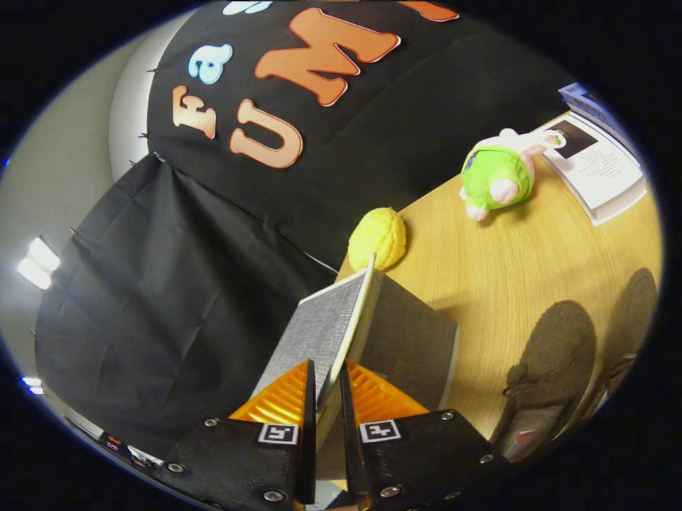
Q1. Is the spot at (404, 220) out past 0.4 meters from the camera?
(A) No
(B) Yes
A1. B

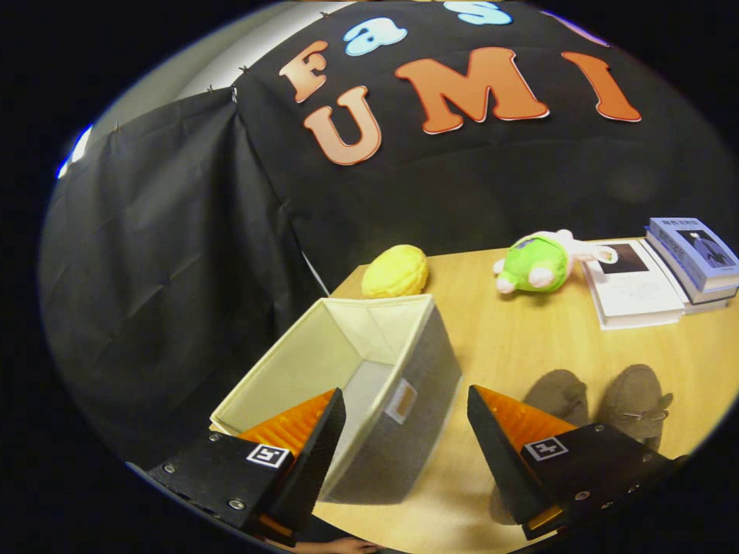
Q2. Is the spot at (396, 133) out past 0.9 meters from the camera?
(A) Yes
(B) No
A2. B

